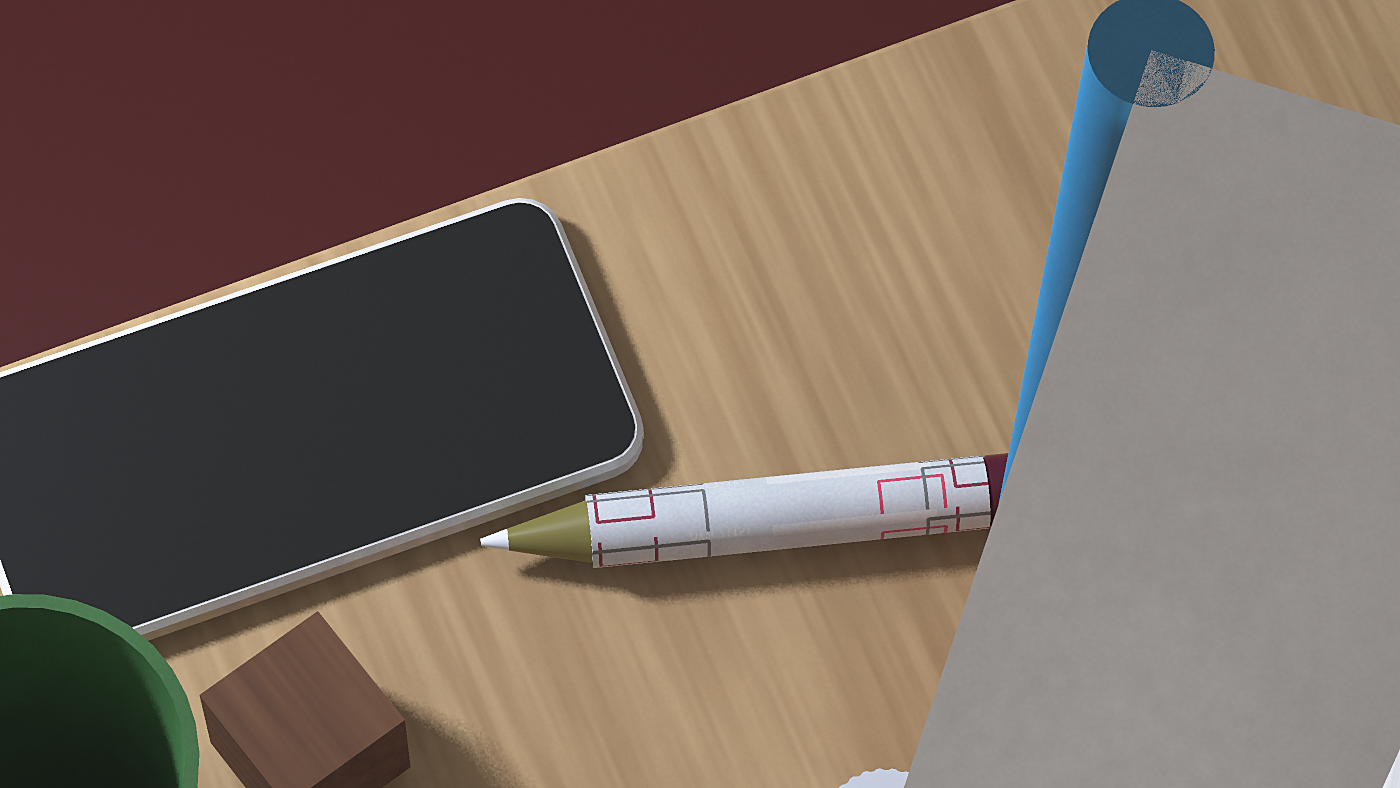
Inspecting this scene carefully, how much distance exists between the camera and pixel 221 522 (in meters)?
1.15

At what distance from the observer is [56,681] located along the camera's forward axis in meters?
1.06

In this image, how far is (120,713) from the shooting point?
1.06 metres

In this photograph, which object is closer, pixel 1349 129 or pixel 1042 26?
pixel 1349 129

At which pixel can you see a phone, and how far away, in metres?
[311,423], 1.161 metres

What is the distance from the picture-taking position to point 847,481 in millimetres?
1148

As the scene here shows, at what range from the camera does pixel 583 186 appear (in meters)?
1.20

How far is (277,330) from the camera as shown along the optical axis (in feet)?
3.84

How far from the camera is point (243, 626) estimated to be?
115.0cm

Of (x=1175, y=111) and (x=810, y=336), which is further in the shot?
(x=810, y=336)

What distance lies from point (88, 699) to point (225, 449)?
10.9 cm

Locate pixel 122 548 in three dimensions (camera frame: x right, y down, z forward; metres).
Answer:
(-0.135, 0.036, 1.148)

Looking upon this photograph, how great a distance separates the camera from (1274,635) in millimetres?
648

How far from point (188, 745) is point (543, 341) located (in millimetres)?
188

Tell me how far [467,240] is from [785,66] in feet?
3.19

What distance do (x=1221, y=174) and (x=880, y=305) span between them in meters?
0.51

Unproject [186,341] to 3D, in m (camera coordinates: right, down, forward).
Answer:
(-0.122, -0.012, 1.169)
